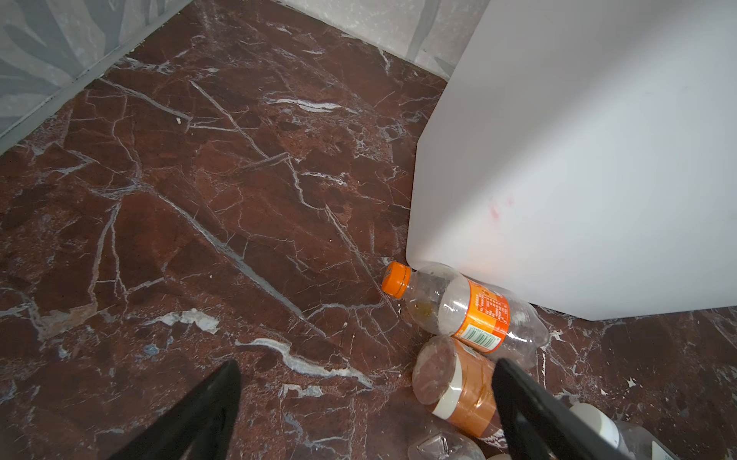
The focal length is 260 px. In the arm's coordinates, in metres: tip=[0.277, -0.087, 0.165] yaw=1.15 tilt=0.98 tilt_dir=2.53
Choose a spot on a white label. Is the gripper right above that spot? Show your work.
White label: pixel (474, 334)
Spot straight below the gripper: (315, 376)
Offset right in the picture ≈ 0.133 m
Offset up in the picture ≈ 0.030 m
Picture right, in the arm's axes = (cos(yaw), sin(yaw)) = (cos(1.15), sin(1.15)) = (0.408, 0.913)
Picture up, in the arm's axes = (-sin(yaw), cos(yaw)) = (-0.913, 0.408)
Move = offset right · picture right + offset up · picture up = 0.133 · (0.408, 0.913) + 0.030 · (-0.913, 0.408) = (0.027, 0.134) m
Target = tip + move = (0.277, -0.087) + (0.027, 0.134) = (0.304, 0.047) m
Distance to move = √(0.027² + 0.134²) = 0.137 m
Lined up (within 0.02 m)? 0.137 ≥ 0.02, so no
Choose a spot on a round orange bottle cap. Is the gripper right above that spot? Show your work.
Round orange bottle cap: pixel (395, 283)
Spot straight below the gripper: (315, 376)
Offset right in the picture ≈ 0.062 m
Offset up in the picture ≈ 0.070 m
Picture right, in the arm's axes = (cos(yaw), sin(yaw)) = (cos(1.15), sin(1.15)) = (0.408, 0.913)
Picture up, in the arm's axes = (-sin(yaw), cos(yaw)) = (-0.913, 0.408)
Move = offset right · picture right + offset up · picture up = 0.062 · (0.408, 0.913) + 0.070 · (-0.913, 0.408) = (-0.039, 0.085) m
Target = tip + move = (0.277, -0.087) + (-0.039, 0.085) = (0.238, -0.002) m
Distance to move = √((-0.039)² + 0.085²) = 0.094 m
Lined up (within 0.02 m)? 0.094 ≥ 0.02, so no
